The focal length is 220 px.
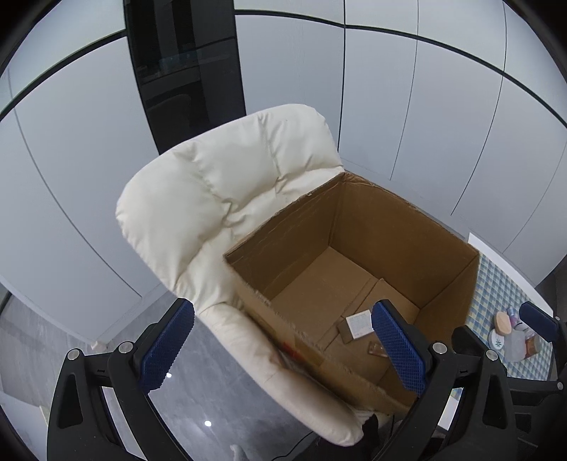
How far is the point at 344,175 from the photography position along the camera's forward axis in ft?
1.251

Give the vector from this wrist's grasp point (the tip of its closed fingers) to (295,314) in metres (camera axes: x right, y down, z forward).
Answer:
(0.027, 0.117, 0.299)

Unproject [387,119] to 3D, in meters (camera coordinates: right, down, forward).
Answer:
(0.614, -0.708, 1.030)

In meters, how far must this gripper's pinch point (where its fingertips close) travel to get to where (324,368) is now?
0.176

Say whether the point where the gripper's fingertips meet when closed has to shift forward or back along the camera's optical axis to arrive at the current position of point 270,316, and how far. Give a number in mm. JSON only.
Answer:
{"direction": "forward", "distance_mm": 113}

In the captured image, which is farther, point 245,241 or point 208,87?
point 208,87

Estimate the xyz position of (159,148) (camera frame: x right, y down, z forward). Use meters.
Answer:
(-0.400, -0.300, 0.585)

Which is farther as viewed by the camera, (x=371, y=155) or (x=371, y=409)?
(x=371, y=155)

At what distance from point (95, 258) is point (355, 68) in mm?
1573

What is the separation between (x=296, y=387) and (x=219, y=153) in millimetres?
406

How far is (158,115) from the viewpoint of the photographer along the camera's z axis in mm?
513

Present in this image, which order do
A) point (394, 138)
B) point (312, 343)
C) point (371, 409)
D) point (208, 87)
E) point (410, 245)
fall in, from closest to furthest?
point (312, 343) → point (371, 409) → point (410, 245) → point (208, 87) → point (394, 138)

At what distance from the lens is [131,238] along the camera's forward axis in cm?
27.4

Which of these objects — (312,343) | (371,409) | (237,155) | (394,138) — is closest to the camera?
(312,343)

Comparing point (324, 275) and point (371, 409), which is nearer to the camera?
point (371, 409)

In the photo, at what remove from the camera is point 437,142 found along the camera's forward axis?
881 mm

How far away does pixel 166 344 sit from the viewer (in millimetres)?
75

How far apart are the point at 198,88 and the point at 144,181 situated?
494 millimetres

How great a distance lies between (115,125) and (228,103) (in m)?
0.413

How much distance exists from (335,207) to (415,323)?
0.313 m

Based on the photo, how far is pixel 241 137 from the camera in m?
0.394

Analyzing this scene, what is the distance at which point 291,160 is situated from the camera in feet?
1.546

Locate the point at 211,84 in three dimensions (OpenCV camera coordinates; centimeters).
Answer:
(-24.3, -53.1, 57.5)

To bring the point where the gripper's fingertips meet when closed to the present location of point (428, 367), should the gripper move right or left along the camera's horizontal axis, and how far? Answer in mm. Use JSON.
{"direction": "right", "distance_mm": 53}

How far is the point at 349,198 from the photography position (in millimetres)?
409

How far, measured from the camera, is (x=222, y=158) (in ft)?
1.235

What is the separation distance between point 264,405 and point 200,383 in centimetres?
26.4
